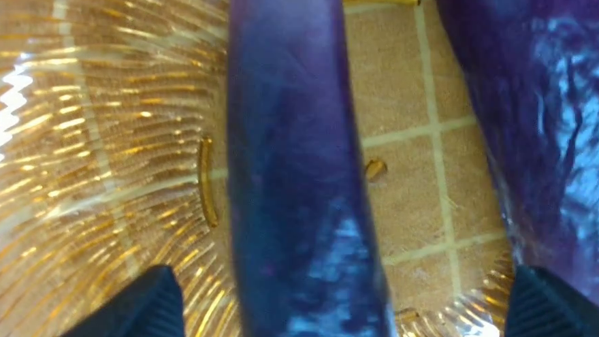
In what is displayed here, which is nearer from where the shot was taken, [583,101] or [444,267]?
[583,101]

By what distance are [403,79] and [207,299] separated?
8.5cm

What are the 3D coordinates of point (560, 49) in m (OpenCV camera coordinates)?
(0.058, -0.027, 0.134)

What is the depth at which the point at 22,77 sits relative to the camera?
15.7 cm

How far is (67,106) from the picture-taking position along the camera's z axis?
0.164 metres

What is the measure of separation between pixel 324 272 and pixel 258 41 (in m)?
0.053

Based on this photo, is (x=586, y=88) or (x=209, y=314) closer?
(x=586, y=88)

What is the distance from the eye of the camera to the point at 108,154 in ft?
0.556

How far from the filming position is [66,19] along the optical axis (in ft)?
0.512

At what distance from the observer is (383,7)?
0.167 m

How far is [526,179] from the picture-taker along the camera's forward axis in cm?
14.9

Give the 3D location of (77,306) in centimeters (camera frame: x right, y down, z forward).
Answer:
(-6.1, 3.8, 17.6)

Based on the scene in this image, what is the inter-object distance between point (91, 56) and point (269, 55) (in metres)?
0.056

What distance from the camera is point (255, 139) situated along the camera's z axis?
136 millimetres

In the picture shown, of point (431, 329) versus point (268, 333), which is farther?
point (431, 329)

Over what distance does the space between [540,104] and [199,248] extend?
100mm

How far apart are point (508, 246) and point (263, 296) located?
0.284ft

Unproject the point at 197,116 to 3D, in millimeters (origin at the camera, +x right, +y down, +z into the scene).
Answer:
(-28, -14, 169)

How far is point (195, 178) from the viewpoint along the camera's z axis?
17.4cm

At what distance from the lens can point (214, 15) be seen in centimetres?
16.2
